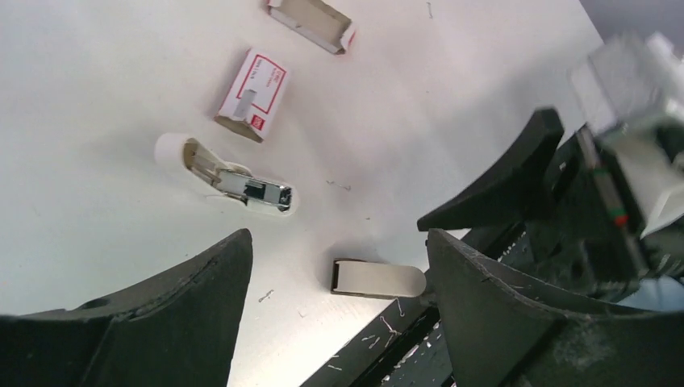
the grey tray at x=313, y=14 / the opened white stapler at x=226, y=177 distance (centimetres): 18
distance pixel x=292, y=126 to the table at x=97, y=121 (centimetres): 14
the opened white stapler at x=226, y=177 depth value (centimetres): 24
less depth (pixel x=624, y=369 vs the table at x=97, y=121): pixel x=624, y=369
depth at the grey tray at x=313, y=14 (centimetres): 31
estimated depth of pixel x=292, y=126 (centimetres): 29
pixel x=21, y=352 z distance from camera (centimetres): 5
